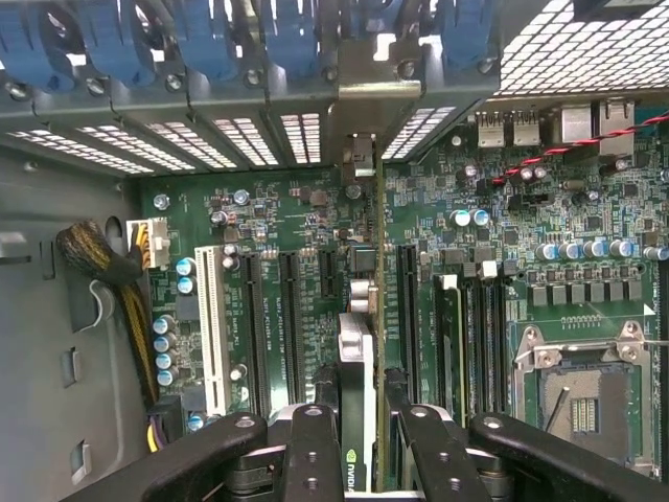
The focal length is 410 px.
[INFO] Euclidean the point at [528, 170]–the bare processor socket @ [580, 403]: 13.1 centimetres
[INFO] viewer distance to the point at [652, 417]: 22.8 centimetres
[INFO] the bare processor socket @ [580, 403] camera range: 22.5 centimetres
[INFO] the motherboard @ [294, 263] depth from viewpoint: 21.4 centimetres
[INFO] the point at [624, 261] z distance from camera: 22.3 centimetres
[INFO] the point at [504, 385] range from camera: 22.2 centimetres
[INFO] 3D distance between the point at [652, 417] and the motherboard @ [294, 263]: 21.8 centimetres
